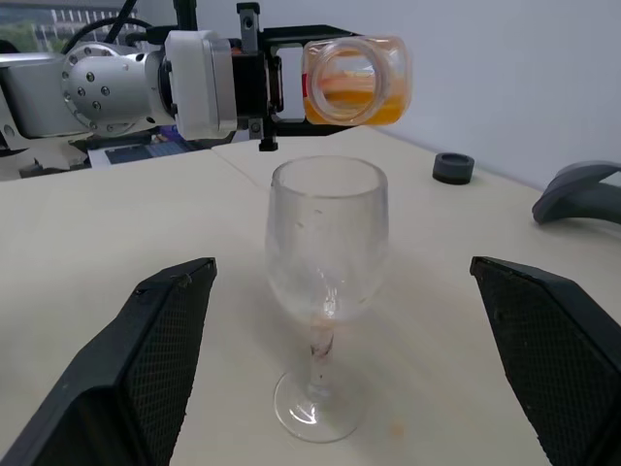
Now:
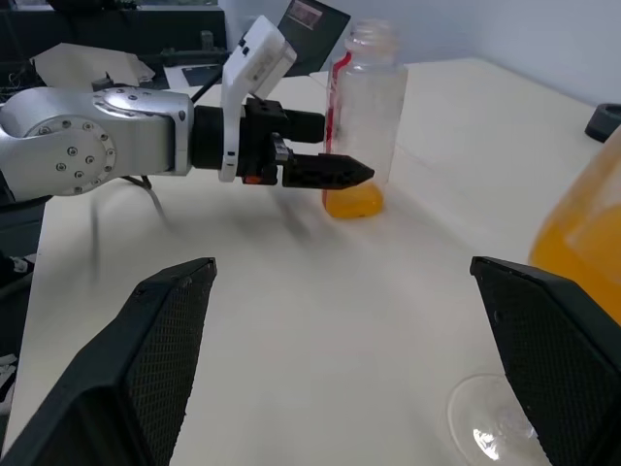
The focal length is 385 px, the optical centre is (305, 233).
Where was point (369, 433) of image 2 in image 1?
[206, 421]
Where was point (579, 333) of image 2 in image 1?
on the gripper
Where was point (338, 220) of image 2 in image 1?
hidden
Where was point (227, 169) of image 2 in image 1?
moved
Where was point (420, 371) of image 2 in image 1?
[257, 371]
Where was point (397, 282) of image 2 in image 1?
[252, 307]
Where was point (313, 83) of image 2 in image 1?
[214, 153]
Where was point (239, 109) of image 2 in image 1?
moved
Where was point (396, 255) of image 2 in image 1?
[255, 287]
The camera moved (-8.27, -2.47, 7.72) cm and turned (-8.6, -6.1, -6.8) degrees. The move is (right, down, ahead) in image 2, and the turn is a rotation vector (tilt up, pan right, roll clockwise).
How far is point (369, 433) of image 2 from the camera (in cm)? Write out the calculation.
Same point in image 1: (206, 421)
Lens distortion: small
With the camera's turn undone = (206, 421) rotated by (8.6, 6.1, 6.8) degrees = (236, 341)
Shift in x = 236 − 369 = -133 px
Pixels from centre = 236 − 305 = -69 px
Depth = (focal length × move right − pixels from centre × move ahead) / shift = (385 × (-8.27) − (-69) × 7.72) / (-133) = (-3183.95 − (-532.68)) / (-133) = -2651.27 / (-133) = 19.9 cm
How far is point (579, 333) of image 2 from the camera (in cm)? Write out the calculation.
Same point in image 1: it moves with the camera, so can't triangulate
Estimated depth ≈ 6.4 cm
